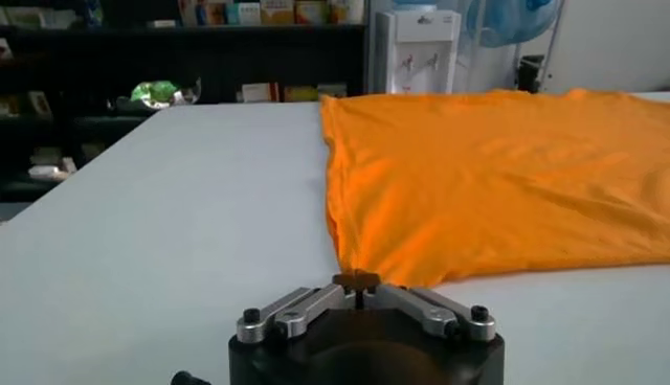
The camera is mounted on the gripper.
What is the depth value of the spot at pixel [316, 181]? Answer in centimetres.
I'd estimate 35.2 cm.

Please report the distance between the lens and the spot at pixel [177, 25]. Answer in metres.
It's roughly 1.596 m from the lens.

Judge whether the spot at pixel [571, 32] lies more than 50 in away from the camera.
Yes

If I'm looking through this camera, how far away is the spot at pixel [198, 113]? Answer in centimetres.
Close to 55.7 cm.

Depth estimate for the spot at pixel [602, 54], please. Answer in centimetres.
Roughly 182.9 cm from the viewpoint.

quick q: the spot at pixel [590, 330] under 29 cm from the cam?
Yes

